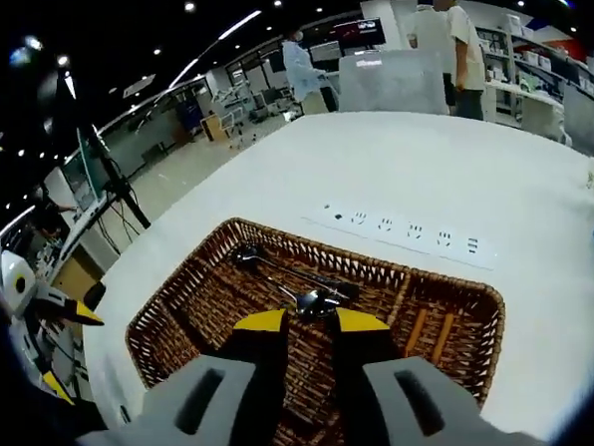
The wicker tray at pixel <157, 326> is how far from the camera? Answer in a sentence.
Looking through the camera, the wicker tray at pixel <157, 326> is about 22.7 cm away.
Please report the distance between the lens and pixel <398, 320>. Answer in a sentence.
From where the picture was taken, pixel <398, 320> is about 15.6 cm away.
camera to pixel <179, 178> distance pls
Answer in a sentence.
Pixel <179, 178> sits 332.6 cm from the camera.
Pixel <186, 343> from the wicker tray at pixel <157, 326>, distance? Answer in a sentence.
The 3D distance between pixel <186, 343> and the wicker tray at pixel <157, 326> comes to 6.3 cm.
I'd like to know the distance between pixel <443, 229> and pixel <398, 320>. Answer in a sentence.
The 3D distance between pixel <443, 229> and pixel <398, 320> comes to 14.9 cm.
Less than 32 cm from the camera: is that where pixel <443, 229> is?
Yes.
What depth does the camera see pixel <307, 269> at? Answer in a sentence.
In camera coordinates, pixel <307, 269> has a depth of 24.9 cm.
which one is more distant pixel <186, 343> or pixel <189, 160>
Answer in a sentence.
Of pixel <186, 343> and pixel <189, 160>, the more remote from the camera is pixel <189, 160>.
